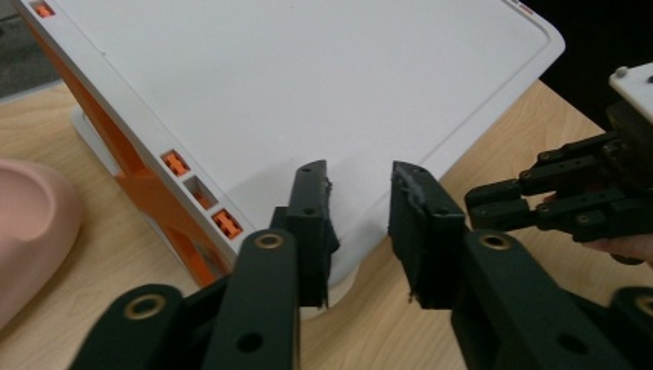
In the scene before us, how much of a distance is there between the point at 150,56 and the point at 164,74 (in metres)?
0.01

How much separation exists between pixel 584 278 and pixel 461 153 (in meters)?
0.31

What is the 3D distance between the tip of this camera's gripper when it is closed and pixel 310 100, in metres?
0.04

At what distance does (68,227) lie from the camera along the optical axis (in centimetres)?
22.3

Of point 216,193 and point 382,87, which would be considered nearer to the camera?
point 216,193

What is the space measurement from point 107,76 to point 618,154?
0.967 ft

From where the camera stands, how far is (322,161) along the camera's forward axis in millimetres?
100

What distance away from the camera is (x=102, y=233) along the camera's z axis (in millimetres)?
251

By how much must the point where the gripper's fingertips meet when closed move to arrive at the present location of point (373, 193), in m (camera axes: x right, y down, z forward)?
(0.007, 0.001, 0.008)

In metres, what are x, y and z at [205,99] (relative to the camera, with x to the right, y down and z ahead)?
(-0.044, -0.031, 0.122)

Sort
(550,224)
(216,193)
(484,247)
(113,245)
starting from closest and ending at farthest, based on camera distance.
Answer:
(484,247), (216,193), (550,224), (113,245)

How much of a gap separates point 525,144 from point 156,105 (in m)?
0.43

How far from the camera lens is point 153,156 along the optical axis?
4.19 inches

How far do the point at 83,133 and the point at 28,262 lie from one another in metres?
0.12

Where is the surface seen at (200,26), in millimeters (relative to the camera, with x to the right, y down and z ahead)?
(-52, -66, 138)

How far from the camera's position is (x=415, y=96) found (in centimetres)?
15.0

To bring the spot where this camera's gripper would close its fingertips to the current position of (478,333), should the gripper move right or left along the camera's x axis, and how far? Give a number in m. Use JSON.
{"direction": "right", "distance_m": 0.021}

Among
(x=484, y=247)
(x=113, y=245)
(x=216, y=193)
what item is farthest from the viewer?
(x=113, y=245)

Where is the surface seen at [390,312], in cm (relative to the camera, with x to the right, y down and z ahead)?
(5.2, 10.4, 27.4)

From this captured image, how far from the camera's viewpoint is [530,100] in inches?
18.44

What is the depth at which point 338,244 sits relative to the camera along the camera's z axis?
0.10 m

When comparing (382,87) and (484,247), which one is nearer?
(484,247)

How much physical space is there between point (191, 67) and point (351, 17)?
3.30 inches

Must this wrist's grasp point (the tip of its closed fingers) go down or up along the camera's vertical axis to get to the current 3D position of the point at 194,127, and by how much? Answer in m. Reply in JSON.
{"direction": "up", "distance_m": 0.022}

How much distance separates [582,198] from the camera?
8.48 inches

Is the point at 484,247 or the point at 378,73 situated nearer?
the point at 484,247

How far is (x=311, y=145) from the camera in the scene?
124 millimetres
